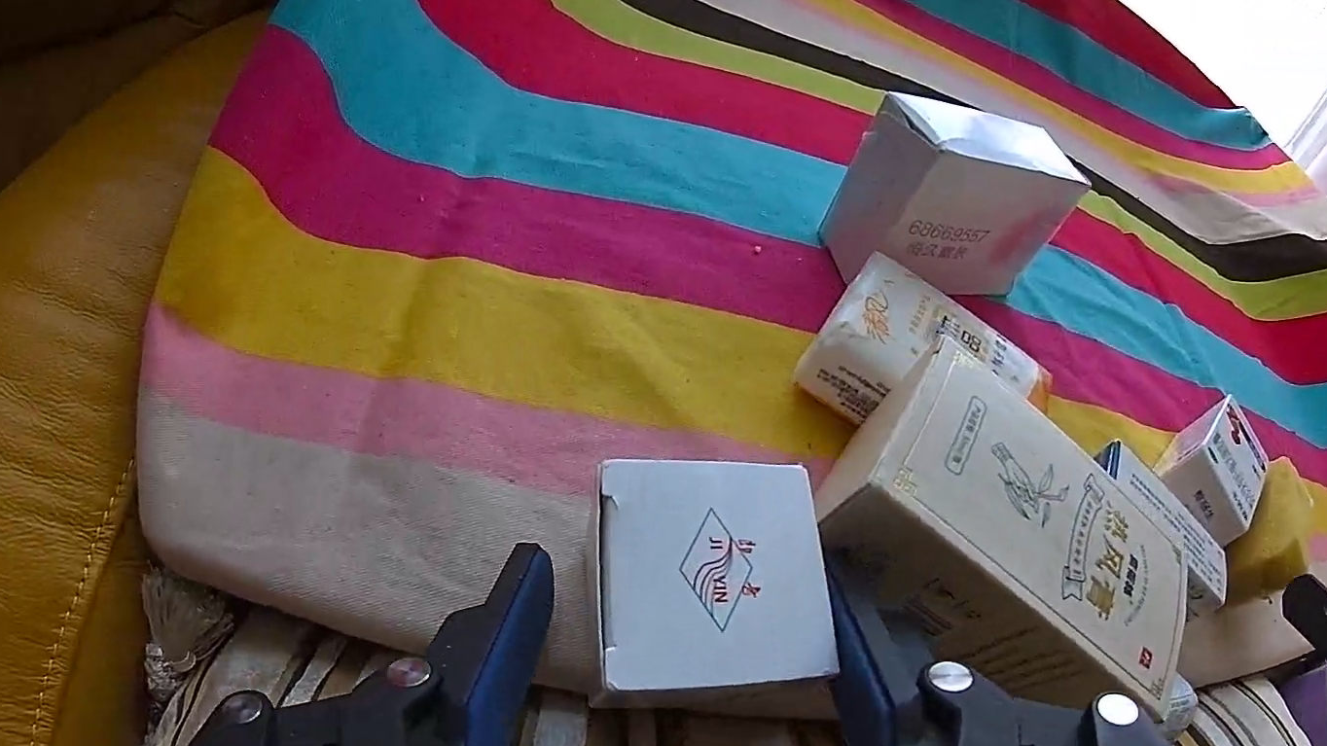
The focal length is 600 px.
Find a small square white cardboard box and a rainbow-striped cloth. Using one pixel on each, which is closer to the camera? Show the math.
Small square white cardboard box: pixel (705, 554), depth ~ 9.6 cm
Rainbow-striped cloth: pixel (527, 156), depth ~ 20.4 cm
Compare the depths: 9.6 < 20.4
Closer to the camera: small square white cardboard box
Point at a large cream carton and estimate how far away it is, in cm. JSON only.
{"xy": [976, 519], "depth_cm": 10.1}
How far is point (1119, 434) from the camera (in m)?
0.202
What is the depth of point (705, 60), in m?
0.278
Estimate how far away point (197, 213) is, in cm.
12.2
